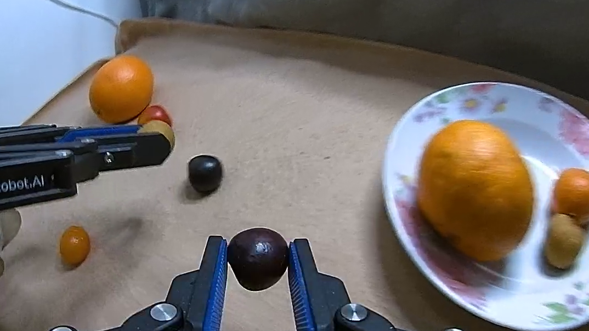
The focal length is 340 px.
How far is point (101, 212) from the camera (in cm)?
25.1
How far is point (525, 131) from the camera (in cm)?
18.4
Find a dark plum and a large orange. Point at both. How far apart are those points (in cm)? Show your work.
Dark plum: at (256, 259), depth ≈ 11.5 cm
Large orange: at (475, 189), depth ≈ 11.9 cm
Difference across the image ≈ 9.4 cm
Depth difference = 11.9 - 11.5 = 0.4 cm
Distance = √(difference across the image² + depth difference²) = √(9.4² + 0.4²) = 9.4 cm
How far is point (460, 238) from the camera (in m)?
0.129
